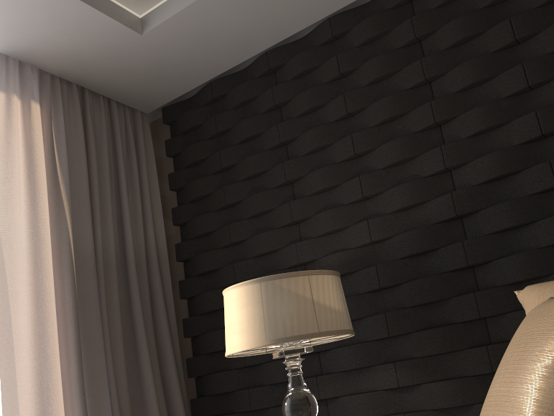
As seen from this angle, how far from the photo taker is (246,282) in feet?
7.10

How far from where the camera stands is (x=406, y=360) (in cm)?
250

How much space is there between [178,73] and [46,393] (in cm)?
163

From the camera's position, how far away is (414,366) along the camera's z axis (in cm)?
248

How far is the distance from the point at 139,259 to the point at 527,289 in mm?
2112

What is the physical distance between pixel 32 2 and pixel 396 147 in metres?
1.58

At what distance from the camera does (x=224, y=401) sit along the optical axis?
3.14 meters

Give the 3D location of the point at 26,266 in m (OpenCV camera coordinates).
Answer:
(-1.05, 0.25, 2.80)

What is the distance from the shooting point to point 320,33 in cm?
299

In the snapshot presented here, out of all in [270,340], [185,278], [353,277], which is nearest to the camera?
[270,340]

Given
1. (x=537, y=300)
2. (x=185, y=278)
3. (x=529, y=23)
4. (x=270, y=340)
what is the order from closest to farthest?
(x=537, y=300) < (x=270, y=340) < (x=529, y=23) < (x=185, y=278)

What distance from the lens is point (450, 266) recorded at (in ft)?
7.96

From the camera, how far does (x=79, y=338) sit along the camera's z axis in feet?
9.16

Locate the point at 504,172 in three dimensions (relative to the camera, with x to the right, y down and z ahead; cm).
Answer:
(86, -13, 231)

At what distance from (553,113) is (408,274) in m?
0.85

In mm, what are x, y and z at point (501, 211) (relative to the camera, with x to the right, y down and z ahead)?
(841, 14, 2300)

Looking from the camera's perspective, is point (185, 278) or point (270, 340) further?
point (185, 278)

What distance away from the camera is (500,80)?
7.82ft

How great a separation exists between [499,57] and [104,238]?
2.03m

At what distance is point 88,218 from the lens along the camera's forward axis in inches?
121

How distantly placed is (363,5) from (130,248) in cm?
164

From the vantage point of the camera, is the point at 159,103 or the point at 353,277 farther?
the point at 159,103

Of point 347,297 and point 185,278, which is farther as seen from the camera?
point 185,278
